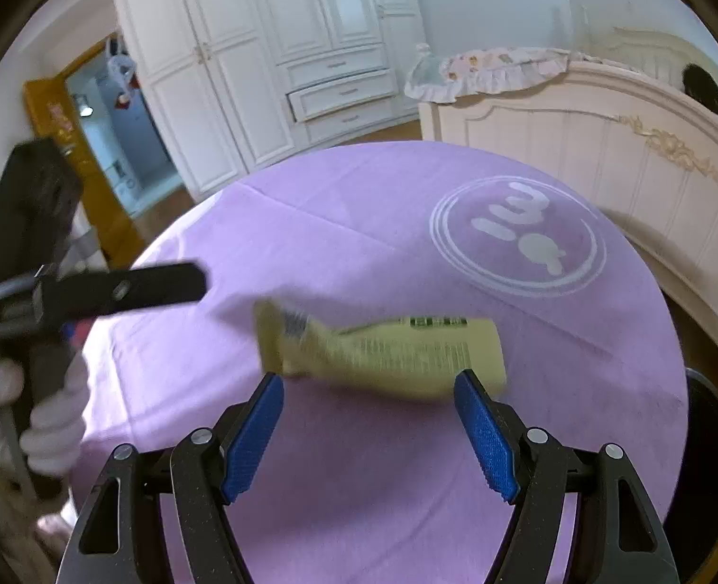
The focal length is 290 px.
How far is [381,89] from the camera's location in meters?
1.94

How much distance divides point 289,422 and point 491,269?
16.5 centimetres

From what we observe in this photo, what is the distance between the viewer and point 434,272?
0.665 feet

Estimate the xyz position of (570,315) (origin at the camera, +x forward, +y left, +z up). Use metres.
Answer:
(0.151, -0.134, -0.014)

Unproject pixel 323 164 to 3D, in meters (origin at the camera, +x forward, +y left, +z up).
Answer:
(0.368, 0.048, 0.172)

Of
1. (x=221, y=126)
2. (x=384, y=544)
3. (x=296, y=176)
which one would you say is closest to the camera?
(x=384, y=544)

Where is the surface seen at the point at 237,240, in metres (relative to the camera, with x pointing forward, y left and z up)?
(0.294, 0.130, 0.056)

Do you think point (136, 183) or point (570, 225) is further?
point (136, 183)

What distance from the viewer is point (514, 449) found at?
6.4 cm

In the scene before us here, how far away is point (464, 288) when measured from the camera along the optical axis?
187 millimetres

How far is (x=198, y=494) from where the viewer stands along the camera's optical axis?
0.160 ft

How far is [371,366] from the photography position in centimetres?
14.2

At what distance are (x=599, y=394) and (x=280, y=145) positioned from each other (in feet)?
7.19

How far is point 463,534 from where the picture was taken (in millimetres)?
92

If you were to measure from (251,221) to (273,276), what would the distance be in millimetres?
113

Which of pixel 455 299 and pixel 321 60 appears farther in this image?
pixel 321 60

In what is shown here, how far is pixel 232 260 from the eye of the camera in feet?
0.89

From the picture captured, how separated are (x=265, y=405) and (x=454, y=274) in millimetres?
152

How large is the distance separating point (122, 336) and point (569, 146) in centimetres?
109.2

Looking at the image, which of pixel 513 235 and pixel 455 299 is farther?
pixel 513 235

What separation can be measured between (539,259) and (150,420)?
0.31 m

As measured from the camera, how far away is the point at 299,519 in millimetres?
112

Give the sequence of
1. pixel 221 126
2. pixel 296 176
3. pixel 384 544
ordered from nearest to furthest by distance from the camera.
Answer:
1. pixel 384 544
2. pixel 296 176
3. pixel 221 126
